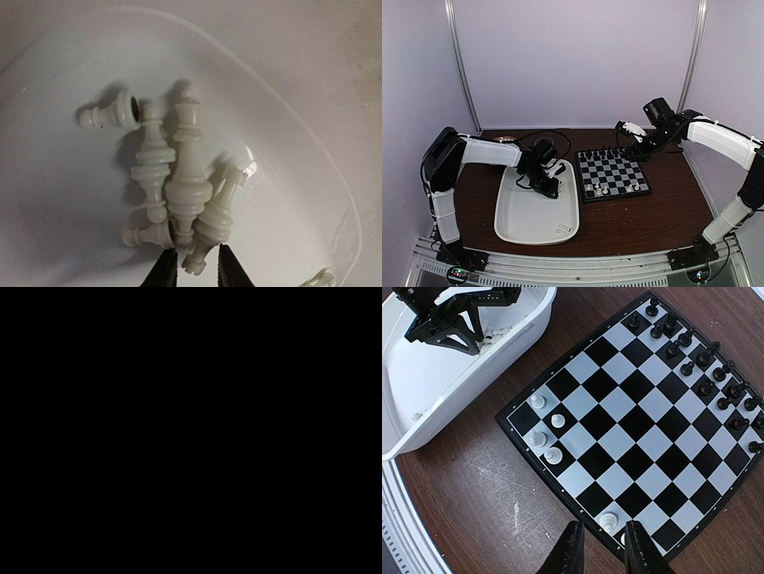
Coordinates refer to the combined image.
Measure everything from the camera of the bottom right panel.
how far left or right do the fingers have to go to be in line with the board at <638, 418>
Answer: 4.1 centimeters to the right
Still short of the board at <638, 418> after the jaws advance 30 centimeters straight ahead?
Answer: no
